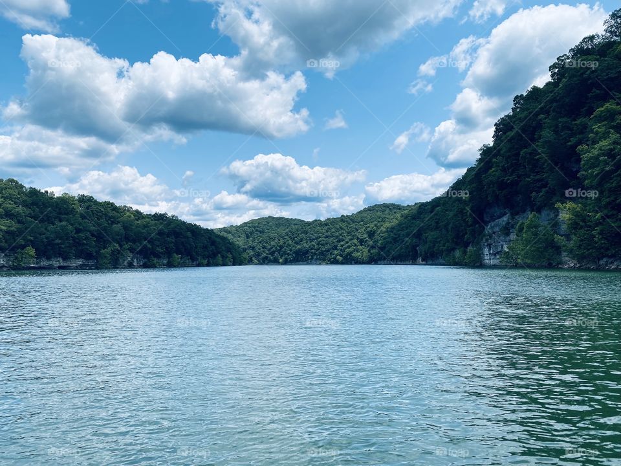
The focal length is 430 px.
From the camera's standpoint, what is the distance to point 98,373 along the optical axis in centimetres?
2256

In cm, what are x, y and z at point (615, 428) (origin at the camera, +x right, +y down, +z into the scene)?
(987, 633, 1403)

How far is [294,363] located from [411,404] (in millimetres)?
8458

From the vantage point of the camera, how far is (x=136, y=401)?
18.1m

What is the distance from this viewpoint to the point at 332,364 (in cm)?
2353

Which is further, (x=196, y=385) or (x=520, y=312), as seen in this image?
(x=520, y=312)

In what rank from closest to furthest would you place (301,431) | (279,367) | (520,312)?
1. (301,431)
2. (279,367)
3. (520,312)

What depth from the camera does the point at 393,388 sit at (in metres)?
19.1

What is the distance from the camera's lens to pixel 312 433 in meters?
14.5

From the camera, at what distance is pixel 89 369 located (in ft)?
76.4

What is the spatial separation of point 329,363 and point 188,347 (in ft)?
33.8

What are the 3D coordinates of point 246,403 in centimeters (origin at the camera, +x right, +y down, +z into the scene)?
(-259, 692, 1761)

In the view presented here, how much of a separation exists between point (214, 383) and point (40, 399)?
725cm

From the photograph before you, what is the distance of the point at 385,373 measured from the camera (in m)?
21.5

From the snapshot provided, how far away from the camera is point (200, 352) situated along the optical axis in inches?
1062

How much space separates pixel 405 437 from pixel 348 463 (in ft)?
8.60

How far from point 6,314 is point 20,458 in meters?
38.3

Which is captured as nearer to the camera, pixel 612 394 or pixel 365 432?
pixel 365 432

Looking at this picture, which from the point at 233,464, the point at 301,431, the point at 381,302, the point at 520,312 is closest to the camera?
the point at 233,464

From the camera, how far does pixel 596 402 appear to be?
16.4 m

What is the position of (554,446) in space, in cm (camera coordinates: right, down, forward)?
(731, 638, 1298)

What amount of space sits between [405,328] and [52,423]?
82.1 feet

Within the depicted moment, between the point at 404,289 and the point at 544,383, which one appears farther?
the point at 404,289
